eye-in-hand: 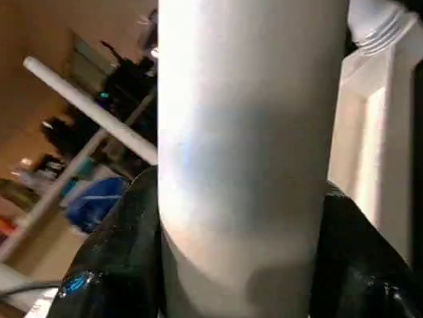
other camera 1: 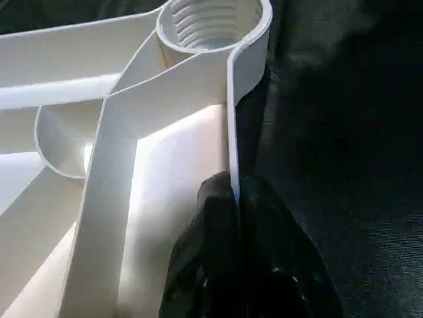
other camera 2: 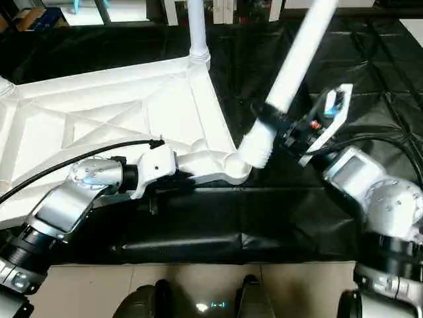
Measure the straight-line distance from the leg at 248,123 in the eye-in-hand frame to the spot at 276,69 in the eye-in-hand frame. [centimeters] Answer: Best guess: 1.2 cm.
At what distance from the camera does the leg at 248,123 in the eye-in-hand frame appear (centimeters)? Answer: It's about 6.3 cm away.
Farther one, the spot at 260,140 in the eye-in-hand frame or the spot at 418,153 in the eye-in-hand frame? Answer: Farther: the spot at 418,153 in the eye-in-hand frame
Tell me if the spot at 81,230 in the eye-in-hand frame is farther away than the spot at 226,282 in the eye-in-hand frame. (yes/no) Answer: yes
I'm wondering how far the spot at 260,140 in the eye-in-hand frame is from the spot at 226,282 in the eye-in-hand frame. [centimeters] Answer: Looks like 3.5 cm.
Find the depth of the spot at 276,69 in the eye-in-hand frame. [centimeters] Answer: Roughly 6.1 cm from the viewpoint.
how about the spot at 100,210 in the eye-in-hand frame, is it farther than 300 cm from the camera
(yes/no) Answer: no
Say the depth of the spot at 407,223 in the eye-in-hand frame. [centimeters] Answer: It's roughly 20.4 cm from the lens.
